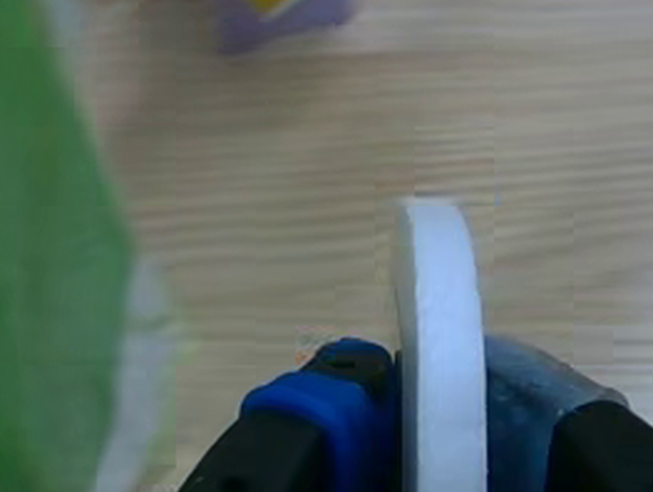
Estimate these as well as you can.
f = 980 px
Input: What's the distance from my viewpoint to the white leaf card near (435, 354)? I need it in mm. Number only.
Output: 131
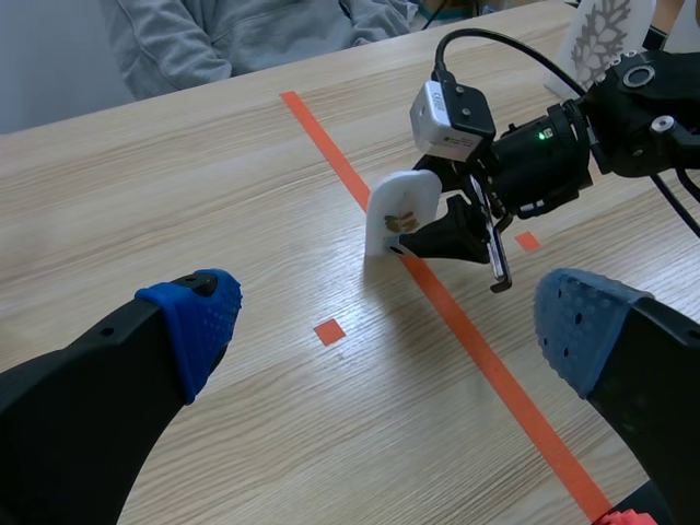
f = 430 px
Input: What's the distance from my viewpoint to the white oval foam leaf card near (399, 213)? I need it in mm. Number only.
Output: 355
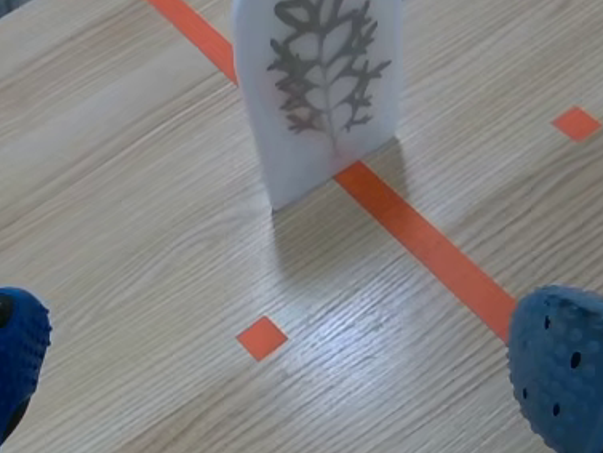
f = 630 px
Input: What's the distance from my viewpoint to the wood-grain table near (114, 165)? I need it in mm. Number only.
Output: 411
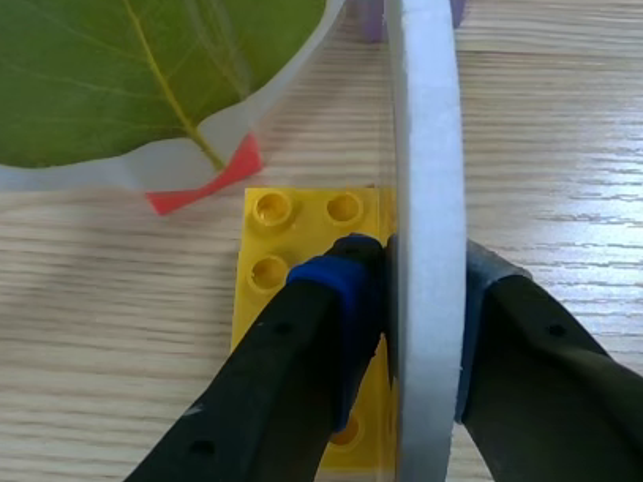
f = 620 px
Input: What's the distance from my viewpoint to the green leaf card near (111, 5)? I need it in mm. Number only.
Output: 105
